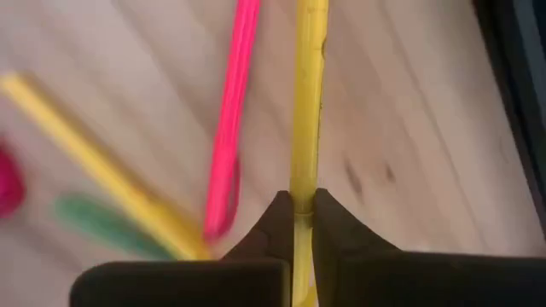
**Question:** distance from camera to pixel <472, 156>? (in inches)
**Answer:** 5.9 in

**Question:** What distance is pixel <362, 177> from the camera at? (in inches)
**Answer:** 6.0 in

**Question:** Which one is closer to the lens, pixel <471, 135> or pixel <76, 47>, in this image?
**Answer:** pixel <76, 47>

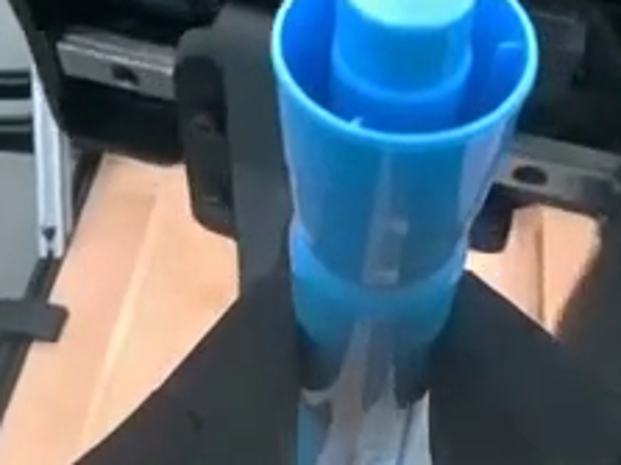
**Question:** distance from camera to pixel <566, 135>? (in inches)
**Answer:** 6.5 in

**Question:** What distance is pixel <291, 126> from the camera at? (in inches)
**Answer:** 2.8 in

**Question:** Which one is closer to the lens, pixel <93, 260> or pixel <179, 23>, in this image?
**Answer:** pixel <179, 23>

